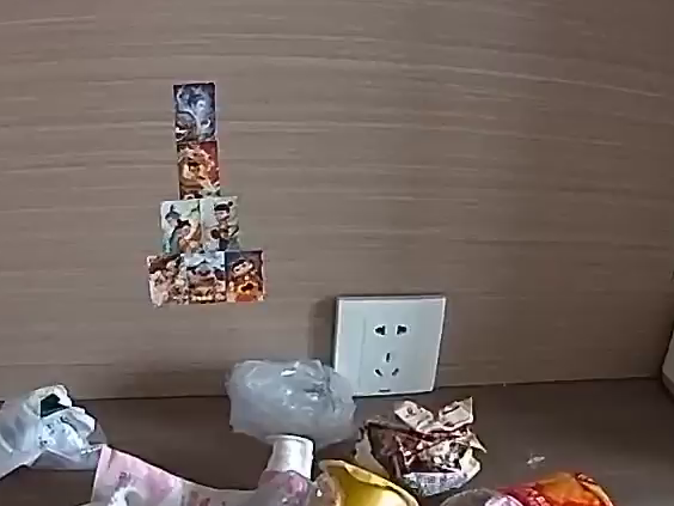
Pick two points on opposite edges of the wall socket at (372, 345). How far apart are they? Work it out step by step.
Physical span ≈ 8.3 cm
Opposite edges: (334, 345), (439, 345)
Span in the image = 439 − 334 = 105 px
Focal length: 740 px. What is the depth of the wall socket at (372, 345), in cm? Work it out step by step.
Depth = focal length × physical span ÷ span in the image = 740 × 8.3 ÷ 105 = 58.5 cm
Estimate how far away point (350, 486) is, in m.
0.364
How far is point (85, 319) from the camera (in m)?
0.511
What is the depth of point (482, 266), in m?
0.565
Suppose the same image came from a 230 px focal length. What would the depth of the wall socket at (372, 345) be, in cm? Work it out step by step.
Depth = focal length × physical span ÷ span in the image = 230 × 8.3 ÷ 105 = 18.2 cm
